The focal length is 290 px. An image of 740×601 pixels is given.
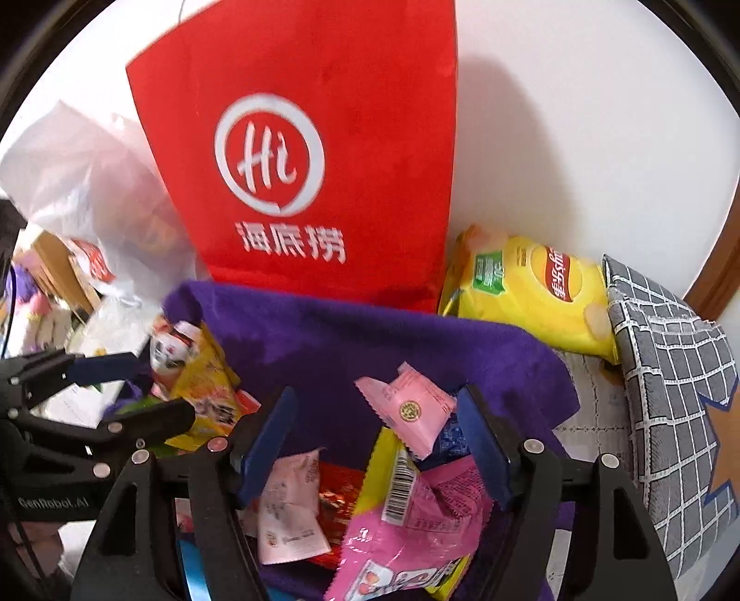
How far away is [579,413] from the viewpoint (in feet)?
0.590

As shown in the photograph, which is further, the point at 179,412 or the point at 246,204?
the point at 246,204

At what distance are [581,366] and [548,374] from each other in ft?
0.248

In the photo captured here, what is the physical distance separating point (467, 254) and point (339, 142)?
5.97 inches

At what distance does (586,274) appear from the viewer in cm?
22.3

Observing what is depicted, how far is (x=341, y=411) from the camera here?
7.83 inches

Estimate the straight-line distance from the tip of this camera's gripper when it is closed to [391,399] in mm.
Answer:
17

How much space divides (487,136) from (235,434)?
0.285 meters

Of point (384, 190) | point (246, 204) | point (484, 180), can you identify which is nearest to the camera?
point (384, 190)

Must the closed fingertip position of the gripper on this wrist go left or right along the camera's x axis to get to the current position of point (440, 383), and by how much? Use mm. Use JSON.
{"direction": "right", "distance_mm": 47}

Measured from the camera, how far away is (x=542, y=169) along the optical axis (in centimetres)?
21.9

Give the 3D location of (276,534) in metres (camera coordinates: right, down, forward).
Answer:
(-0.055, 0.122, 0.116)

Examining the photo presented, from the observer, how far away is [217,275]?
0.252 m

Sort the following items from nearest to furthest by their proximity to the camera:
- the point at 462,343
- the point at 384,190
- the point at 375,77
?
the point at 375,77, the point at 384,190, the point at 462,343

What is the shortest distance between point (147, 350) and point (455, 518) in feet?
0.933

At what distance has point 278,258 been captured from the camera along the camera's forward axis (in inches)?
8.36

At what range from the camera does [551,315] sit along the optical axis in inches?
8.08

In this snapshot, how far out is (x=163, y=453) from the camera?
0.140 meters

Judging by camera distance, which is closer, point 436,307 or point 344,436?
point 344,436

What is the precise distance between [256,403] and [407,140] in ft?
0.680

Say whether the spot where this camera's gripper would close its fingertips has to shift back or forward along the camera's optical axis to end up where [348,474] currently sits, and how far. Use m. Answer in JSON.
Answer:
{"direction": "forward", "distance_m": 0.027}

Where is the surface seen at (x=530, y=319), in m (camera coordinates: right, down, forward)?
(0.123, 0.004, 0.205)

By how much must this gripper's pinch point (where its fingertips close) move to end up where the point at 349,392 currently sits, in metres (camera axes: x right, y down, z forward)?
(-0.021, 0.022, 0.078)

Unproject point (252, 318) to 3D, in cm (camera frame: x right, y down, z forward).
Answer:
(-11.4, 0.4, 24.6)

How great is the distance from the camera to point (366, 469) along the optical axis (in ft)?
0.560

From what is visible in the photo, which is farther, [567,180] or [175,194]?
[567,180]

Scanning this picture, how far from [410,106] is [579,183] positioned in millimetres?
225
